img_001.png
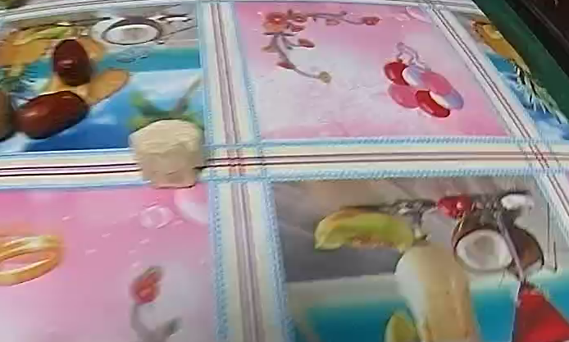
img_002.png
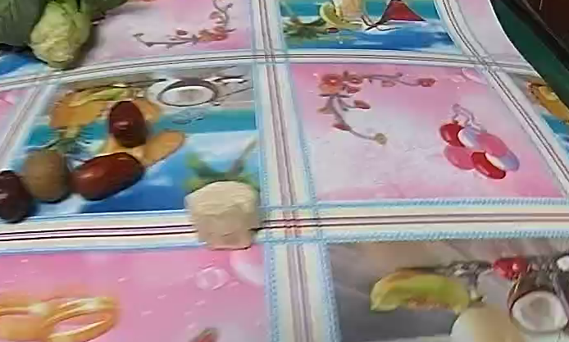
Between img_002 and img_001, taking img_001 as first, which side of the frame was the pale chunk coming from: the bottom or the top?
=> the top
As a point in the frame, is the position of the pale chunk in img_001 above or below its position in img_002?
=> above
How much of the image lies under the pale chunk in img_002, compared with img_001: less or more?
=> less
